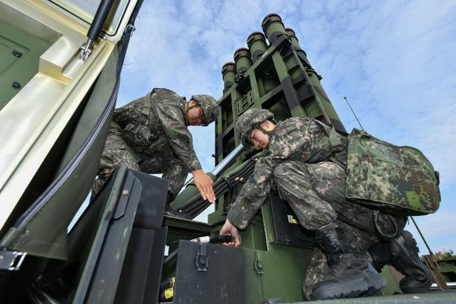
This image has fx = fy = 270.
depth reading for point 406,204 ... 1.159 m
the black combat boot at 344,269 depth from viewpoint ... 1.148 m
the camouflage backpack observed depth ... 1.214 m
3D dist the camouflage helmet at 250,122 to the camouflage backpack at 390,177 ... 0.843 m
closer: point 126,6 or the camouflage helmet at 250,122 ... Point 126,6
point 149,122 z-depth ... 1.776 m
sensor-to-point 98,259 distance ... 0.668 m
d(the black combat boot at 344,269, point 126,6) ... 1.327 m
